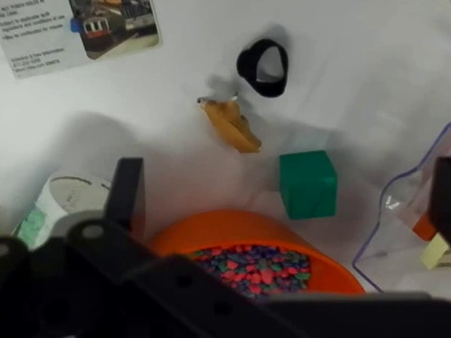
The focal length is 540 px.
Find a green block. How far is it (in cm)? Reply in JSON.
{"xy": [307, 173], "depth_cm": 32.3}
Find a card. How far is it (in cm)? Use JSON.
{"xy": [73, 19], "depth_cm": 29.2}
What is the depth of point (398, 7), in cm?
29.9
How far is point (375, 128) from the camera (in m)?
0.336
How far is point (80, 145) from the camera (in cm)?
33.1
